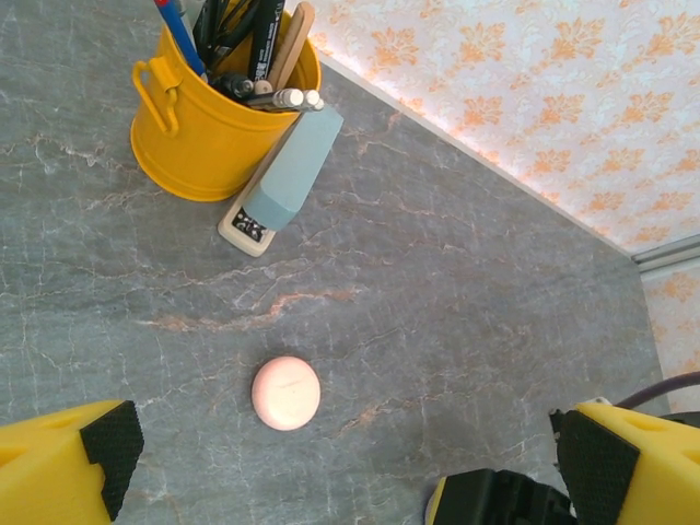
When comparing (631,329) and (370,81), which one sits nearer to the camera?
(370,81)

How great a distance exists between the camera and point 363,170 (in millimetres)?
435

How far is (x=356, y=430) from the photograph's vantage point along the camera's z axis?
13.15 inches

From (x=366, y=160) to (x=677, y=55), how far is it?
1.139ft

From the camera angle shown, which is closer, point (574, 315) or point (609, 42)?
point (609, 42)

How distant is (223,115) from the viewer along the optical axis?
23.4cm

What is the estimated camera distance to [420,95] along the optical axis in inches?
20.80

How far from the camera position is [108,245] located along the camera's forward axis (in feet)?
0.910

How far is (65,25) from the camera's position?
30.9cm

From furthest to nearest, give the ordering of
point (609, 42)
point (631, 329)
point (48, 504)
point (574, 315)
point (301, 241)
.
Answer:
1. point (631, 329)
2. point (574, 315)
3. point (609, 42)
4. point (301, 241)
5. point (48, 504)

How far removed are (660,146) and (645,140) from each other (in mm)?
25

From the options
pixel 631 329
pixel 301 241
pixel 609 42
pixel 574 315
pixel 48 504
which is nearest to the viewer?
pixel 48 504

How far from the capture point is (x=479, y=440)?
403 millimetres

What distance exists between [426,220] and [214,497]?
0.324 m

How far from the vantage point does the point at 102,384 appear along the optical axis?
0.250 metres

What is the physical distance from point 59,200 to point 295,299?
6.81 inches

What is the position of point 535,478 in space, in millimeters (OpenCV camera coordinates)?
(192, 216, 429)

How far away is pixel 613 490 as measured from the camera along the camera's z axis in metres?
0.078

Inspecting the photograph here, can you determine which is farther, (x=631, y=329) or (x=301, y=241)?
(x=631, y=329)

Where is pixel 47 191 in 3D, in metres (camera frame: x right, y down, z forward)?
(-0.186, -0.045, 0.267)

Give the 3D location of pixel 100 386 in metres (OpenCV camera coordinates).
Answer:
(-0.143, 0.072, 0.250)

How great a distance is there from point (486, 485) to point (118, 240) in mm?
290

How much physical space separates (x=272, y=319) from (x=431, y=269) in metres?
0.190
